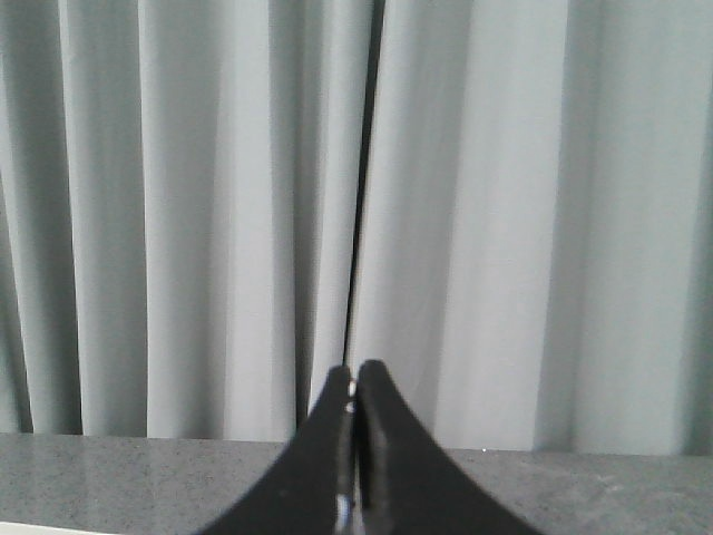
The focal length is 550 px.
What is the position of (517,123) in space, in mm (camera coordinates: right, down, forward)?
(181, -145, 608)

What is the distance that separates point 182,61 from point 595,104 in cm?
46.5

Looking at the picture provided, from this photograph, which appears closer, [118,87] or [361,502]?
[361,502]

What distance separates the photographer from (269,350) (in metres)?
0.661

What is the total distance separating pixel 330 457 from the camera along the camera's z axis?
7.8 centimetres

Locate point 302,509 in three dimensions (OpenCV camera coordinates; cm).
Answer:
(-0.6, 3.0, 6.5)

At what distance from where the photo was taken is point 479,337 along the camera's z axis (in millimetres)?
679

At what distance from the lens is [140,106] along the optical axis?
0.655 m

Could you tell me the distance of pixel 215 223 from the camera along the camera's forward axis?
679mm

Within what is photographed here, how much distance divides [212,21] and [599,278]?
545 millimetres

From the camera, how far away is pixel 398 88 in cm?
59.0

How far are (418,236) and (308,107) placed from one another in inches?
7.82

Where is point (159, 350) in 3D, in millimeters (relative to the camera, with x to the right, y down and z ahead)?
(-236, 117, 673)

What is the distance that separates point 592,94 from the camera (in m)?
0.610

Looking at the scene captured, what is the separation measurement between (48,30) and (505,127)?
1.776ft

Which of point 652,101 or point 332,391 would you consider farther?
point 652,101

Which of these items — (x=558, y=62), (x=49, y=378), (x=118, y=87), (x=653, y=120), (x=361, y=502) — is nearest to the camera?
(x=361, y=502)

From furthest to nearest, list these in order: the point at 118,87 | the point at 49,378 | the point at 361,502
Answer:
the point at 49,378 → the point at 118,87 → the point at 361,502

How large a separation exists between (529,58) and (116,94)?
471 millimetres

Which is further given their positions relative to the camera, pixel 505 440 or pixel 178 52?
pixel 505 440

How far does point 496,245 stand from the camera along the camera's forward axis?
64.8 centimetres

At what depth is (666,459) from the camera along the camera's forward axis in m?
0.646

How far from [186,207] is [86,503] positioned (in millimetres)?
329
